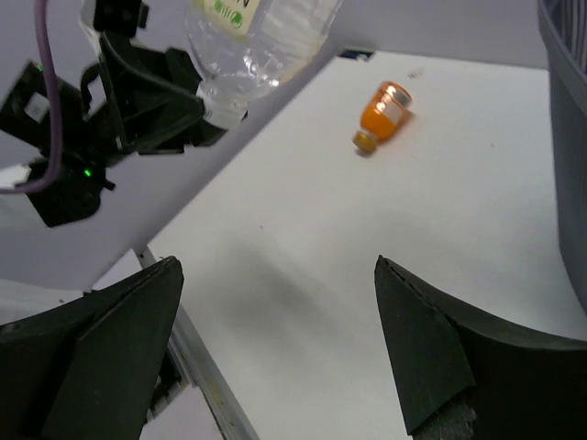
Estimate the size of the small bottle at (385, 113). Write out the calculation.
Real span ≈ 12.4 cm
Edges: (361, 149), (402, 88)
Span in pixels = √((402 − 361)² + (149 − 88)²) = 73 px
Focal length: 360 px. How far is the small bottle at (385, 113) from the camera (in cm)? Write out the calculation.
Distance = focal length × real span / span in pixels = 360 × 12.4 / 73 = 61.2 cm
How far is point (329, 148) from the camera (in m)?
0.720
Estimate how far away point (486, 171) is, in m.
0.518
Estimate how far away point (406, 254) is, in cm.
50.5
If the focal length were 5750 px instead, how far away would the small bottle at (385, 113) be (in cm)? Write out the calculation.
Distance = focal length × real span / span in pixels = 5750 × 12.4 / 73 = 976.7 cm
